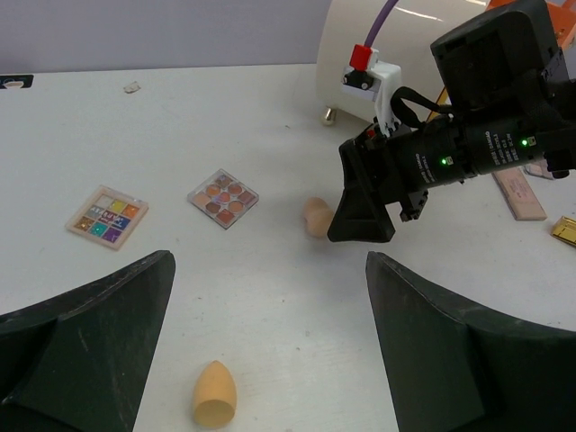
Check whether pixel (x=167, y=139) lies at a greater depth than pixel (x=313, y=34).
No

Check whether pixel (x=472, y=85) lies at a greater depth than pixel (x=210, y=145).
No

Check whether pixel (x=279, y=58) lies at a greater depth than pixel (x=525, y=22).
Yes

